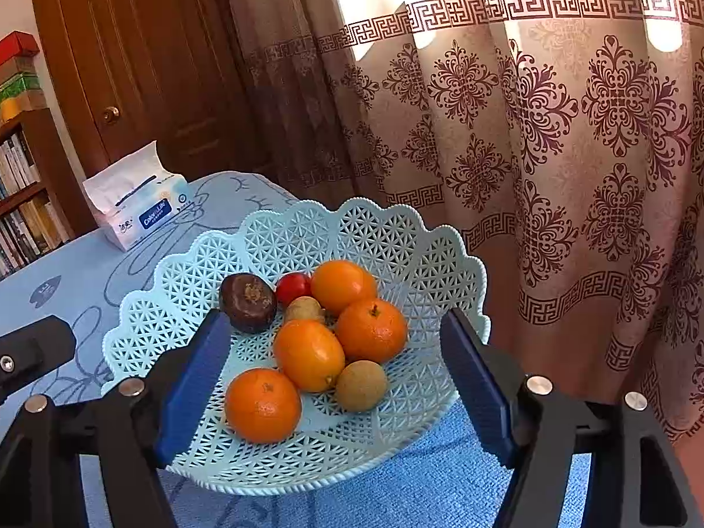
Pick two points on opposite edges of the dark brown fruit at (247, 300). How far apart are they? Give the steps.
Physical size ≈ 4.4 cm
Edge pixels: (230, 275), (267, 329)
Apparent size = √((267 - 230)² + (329 - 275)²) = 65 px
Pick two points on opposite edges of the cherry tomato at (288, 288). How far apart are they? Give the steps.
Physical size ≈ 2.7 cm
Edge pixels: (276, 295), (310, 279)
Apparent size = √((310 - 276)² + (295 - 279)²) = 38 px
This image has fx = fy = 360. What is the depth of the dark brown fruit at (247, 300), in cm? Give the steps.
Distance from the camera = focal length · physical size / apparent size = 360 · 4.4 / 65 = 24.4 cm
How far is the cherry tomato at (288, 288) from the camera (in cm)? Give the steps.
Distance from the camera = focal length · physical size / apparent size = 360 · 2.7 / 38 = 25.6 cm
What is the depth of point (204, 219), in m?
0.421
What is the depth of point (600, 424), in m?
0.055
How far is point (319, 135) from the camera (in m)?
1.063
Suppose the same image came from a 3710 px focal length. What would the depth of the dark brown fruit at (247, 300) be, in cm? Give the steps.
Distance from the camera = focal length · physical size / apparent size = 3710 · 4.4 / 65 = 251.1 cm
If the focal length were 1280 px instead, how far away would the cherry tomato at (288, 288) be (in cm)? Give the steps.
Distance from the camera = focal length · physical size / apparent size = 1280 · 2.7 / 38 = 90.9 cm
